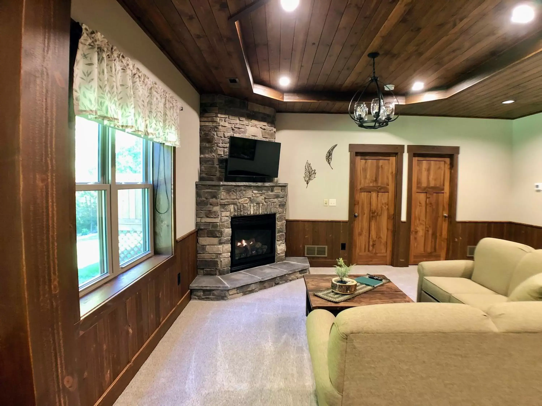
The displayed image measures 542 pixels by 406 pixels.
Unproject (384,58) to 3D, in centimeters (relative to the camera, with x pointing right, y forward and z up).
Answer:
(114, 267, 145)

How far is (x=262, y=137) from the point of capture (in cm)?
405

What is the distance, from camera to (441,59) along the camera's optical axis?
2676mm

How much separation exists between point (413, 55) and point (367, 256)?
10.3 feet

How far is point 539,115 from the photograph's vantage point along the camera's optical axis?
411 cm

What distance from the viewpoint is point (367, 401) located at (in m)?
1.07

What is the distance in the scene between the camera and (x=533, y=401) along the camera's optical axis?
1095 millimetres

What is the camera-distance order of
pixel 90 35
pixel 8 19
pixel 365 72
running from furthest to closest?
pixel 365 72 → pixel 90 35 → pixel 8 19

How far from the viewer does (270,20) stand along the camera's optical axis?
6.77 ft

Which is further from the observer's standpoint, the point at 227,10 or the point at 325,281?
the point at 325,281

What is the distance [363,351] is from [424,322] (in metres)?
0.26

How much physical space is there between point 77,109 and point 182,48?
4.60 ft

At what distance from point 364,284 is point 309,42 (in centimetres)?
226

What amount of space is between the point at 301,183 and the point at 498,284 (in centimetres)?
281

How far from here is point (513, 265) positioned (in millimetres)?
2283

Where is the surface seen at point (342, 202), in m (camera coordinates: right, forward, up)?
(1.21, 4.50, 0.00)

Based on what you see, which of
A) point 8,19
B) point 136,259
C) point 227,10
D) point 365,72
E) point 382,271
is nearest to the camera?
point 8,19

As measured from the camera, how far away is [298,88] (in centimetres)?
365

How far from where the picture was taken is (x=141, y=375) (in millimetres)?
1917

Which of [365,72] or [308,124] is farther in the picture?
[308,124]

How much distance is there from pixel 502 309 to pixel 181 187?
8.90ft

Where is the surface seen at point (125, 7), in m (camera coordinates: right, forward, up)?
(-0.97, 1.77, 1.31)

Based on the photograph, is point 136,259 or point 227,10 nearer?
point 227,10
